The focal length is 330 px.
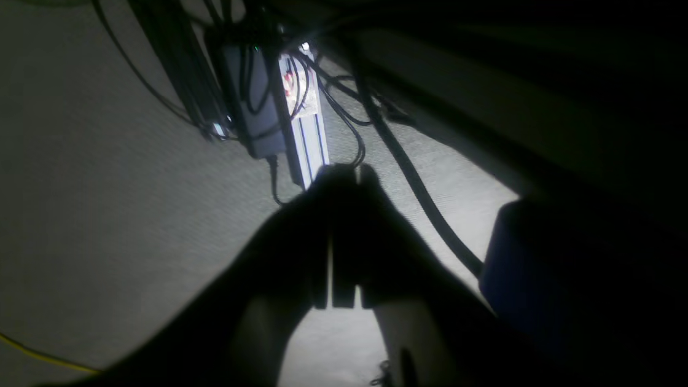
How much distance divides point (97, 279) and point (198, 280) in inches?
7.50

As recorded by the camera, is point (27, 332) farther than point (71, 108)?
Yes

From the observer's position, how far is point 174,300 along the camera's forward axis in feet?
2.47

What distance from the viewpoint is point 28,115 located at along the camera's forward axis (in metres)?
0.49

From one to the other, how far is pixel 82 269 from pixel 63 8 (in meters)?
0.47

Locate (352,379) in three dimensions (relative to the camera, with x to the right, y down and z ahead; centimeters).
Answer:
(3.1, 63.3, 111.7)

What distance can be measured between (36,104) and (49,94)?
2.4cm

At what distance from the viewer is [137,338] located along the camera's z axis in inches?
30.96

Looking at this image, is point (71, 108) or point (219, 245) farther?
point (219, 245)

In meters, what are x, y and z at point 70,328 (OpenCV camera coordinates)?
(-0.601, 0.297, 0.718)

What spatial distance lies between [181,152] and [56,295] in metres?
0.42

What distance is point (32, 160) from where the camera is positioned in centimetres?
52.3

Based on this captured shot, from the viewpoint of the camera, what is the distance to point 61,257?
0.62 metres

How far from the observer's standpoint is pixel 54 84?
48.0 centimetres

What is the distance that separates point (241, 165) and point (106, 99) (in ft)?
0.74

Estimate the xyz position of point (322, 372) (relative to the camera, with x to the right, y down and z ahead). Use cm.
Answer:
(-6.7, 57.2, 104.9)

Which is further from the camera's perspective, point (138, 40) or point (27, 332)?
point (27, 332)

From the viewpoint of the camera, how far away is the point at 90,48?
0.47m

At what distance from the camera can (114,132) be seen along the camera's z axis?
536 millimetres

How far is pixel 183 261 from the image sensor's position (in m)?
0.70

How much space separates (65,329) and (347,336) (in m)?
0.69
